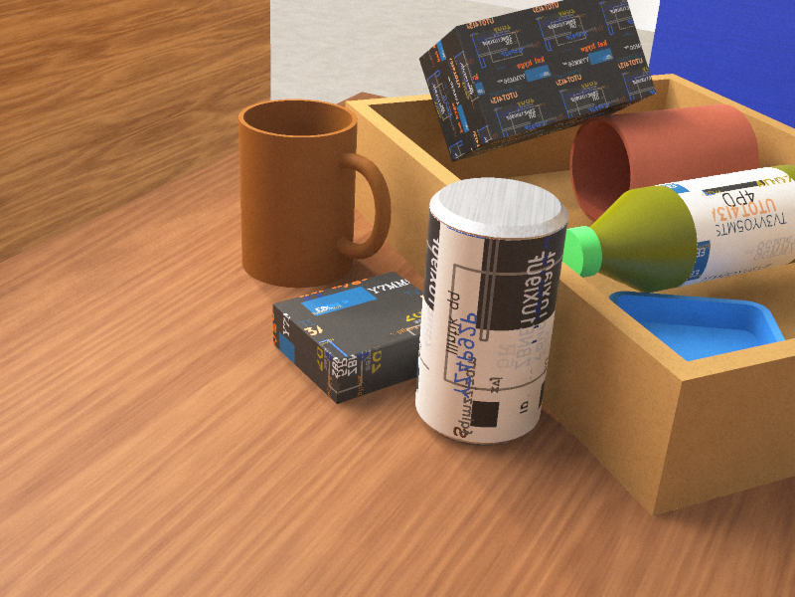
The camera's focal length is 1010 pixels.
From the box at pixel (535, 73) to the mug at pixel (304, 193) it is 178mm.
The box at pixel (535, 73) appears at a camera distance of 673mm.
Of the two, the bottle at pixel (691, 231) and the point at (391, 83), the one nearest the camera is the bottle at pixel (691, 231).
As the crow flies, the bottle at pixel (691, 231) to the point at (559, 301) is 122mm.
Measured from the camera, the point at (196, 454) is 496mm away.
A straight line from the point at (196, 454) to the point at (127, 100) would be 498mm long.
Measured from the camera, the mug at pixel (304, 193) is 622mm away.
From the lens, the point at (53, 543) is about 437mm away.
